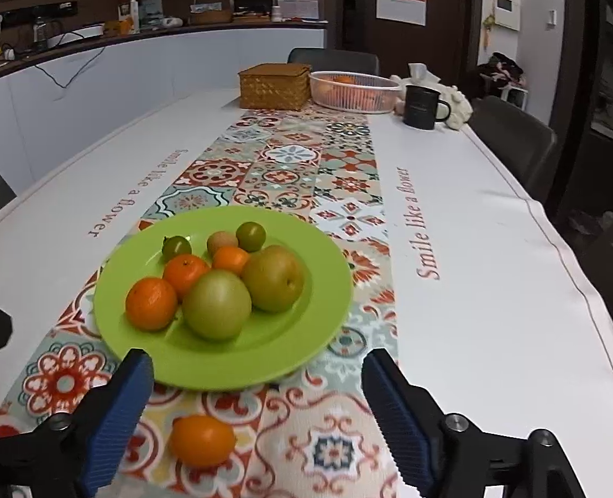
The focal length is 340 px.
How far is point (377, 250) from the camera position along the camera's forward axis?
350mm

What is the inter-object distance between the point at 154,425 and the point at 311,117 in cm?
71.4

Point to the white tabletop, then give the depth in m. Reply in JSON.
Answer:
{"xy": [502, 299], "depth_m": 0.302}

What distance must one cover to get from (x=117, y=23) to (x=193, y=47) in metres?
0.471

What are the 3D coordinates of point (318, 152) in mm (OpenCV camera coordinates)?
(22, -160, 557)

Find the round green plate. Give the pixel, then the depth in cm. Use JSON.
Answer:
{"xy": [325, 321], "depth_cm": 24.5}

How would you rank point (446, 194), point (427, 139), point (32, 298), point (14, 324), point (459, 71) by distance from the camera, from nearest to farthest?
point (14, 324) < point (32, 298) < point (446, 194) < point (427, 139) < point (459, 71)

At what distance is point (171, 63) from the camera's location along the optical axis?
64.93 inches

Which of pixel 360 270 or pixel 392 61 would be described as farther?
pixel 392 61

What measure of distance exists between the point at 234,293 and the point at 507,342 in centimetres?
23.9

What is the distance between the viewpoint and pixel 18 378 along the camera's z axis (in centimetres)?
18.4

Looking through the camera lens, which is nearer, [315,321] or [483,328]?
[315,321]

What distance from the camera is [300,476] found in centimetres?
16.8

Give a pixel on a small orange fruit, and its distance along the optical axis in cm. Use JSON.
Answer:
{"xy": [202, 440], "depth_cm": 15.7}

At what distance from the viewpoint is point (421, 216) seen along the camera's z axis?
41.5 centimetres

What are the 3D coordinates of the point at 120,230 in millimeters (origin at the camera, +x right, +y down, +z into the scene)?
(-214, -23, 353)

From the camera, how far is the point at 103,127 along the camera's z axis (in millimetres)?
1204

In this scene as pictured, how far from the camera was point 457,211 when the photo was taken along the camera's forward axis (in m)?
0.434

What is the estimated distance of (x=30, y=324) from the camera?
8.98 inches

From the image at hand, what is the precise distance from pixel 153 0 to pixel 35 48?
41.29 inches
